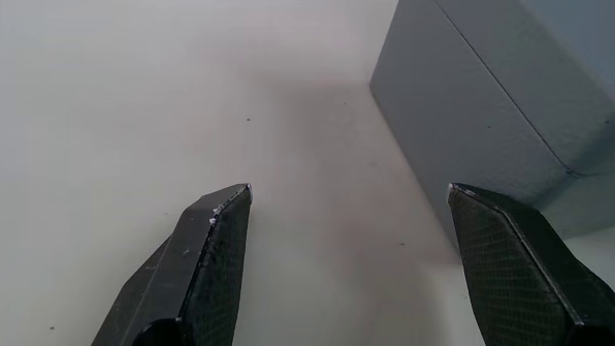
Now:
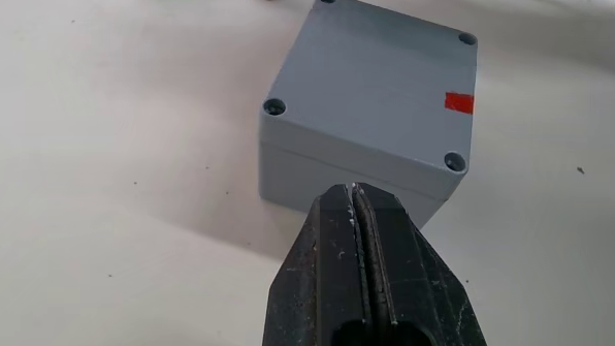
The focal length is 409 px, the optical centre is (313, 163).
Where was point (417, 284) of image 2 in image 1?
on the gripper
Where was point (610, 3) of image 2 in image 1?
out of view
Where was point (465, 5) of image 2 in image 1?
out of view
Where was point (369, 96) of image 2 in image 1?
out of view
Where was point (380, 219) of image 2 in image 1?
on the gripper
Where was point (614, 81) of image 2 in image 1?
out of view
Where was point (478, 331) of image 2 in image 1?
on the gripper
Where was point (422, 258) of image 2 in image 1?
on the gripper
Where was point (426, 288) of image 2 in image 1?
on the gripper
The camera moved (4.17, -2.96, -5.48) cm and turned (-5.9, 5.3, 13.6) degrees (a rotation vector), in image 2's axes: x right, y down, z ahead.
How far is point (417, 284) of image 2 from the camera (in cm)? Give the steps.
Same point in image 1: it moves with the camera, so can't triangulate
Depth by eye: about 6.3 cm
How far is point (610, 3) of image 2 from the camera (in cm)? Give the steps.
Same point in image 1: out of view, so can't triangulate
Depth by eye: about 32.0 cm
